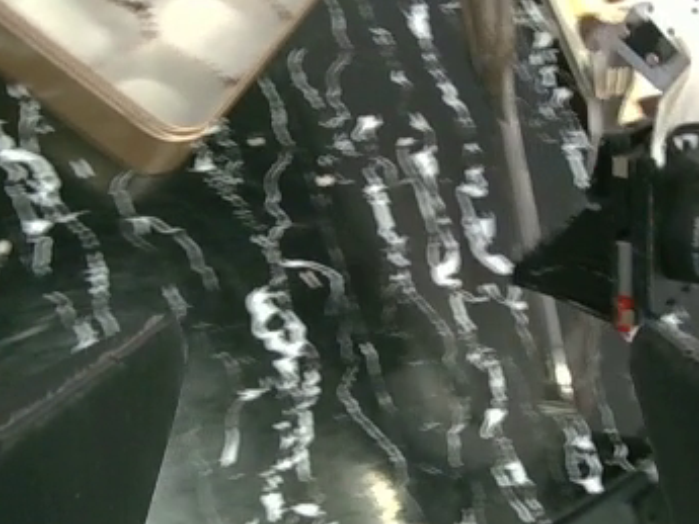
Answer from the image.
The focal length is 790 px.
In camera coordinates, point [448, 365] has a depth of 51 cm.
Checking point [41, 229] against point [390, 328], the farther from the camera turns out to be point [390, 328].
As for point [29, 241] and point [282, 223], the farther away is point [282, 223].
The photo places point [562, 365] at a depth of 55 cm.
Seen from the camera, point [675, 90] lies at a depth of 35 cm.
